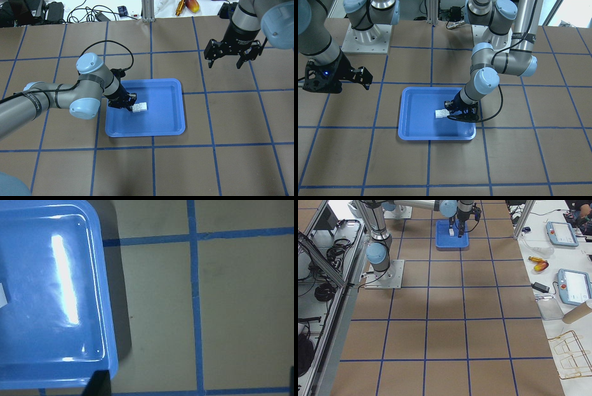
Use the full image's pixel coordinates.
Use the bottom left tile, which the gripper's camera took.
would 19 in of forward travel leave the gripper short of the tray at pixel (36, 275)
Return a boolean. false
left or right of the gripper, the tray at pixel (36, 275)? left
